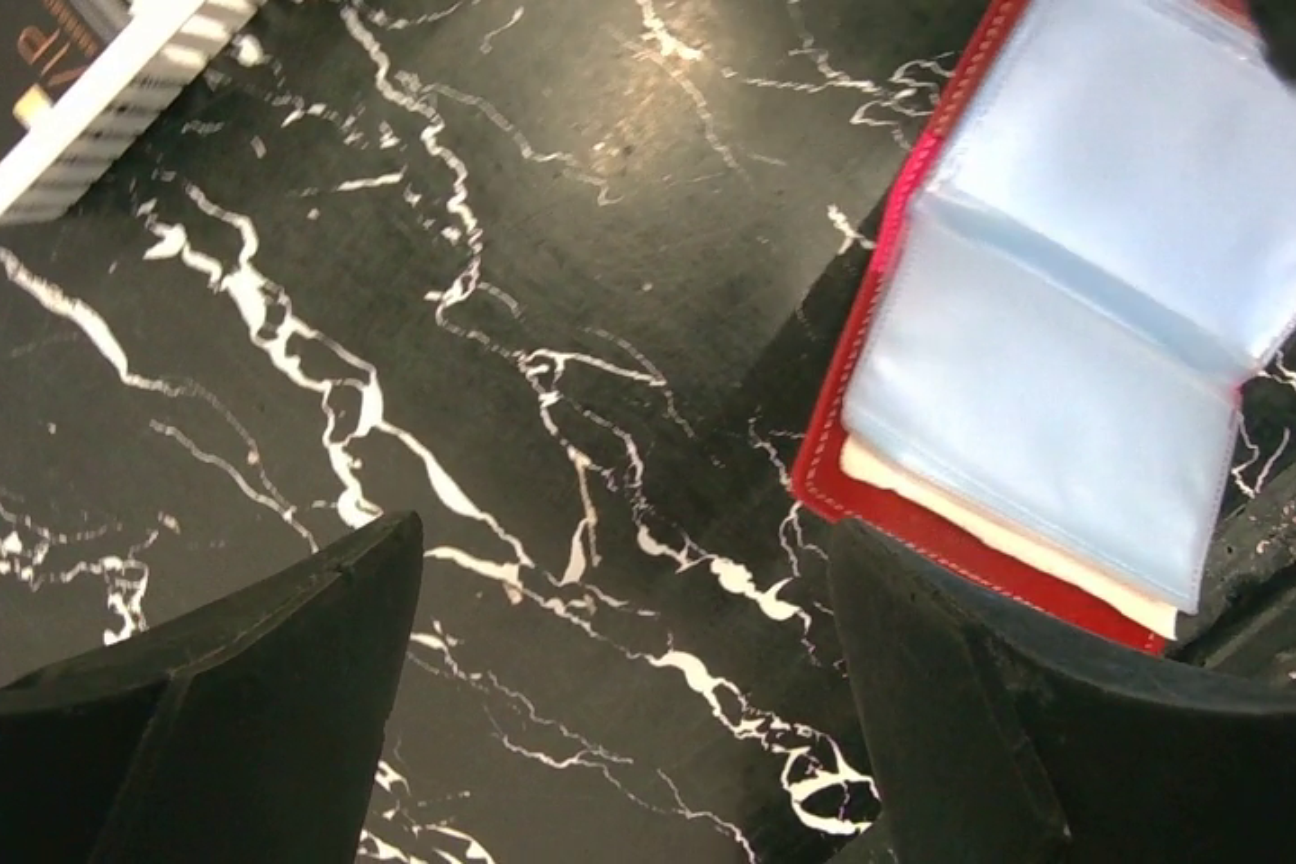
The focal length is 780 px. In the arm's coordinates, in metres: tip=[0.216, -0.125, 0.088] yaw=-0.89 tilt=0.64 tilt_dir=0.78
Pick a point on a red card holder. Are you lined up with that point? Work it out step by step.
Red card holder: at (828, 490)
Where the gripper would land if lowered vertically: (643, 438)
Gap right in the picture ≈ 0.044 m
Gap up in the picture ≈ 0.000 m
Picture right, in the arm's axes = (cos(yaw), sin(yaw)) = (cos(-0.89), sin(-0.89)) = (0.629, -0.777)
Picture up, in the arm's axes = (-sin(yaw), cos(yaw)) = (0.777, 0.629)
Move = gap right × picture right + gap up × picture up = 0.044 × (0.629, -0.777) + 0.000 × (0.777, 0.629) = (0.028, -0.034) m
New position = tip + move = (0.216, -0.125) + (0.028, -0.034) = (0.244, -0.159) m
Distance to move = √(0.028² + (-0.034)²) = 0.044 m
Lined up (within 0.02 m)? 0.044 ≥ 0.02, so no
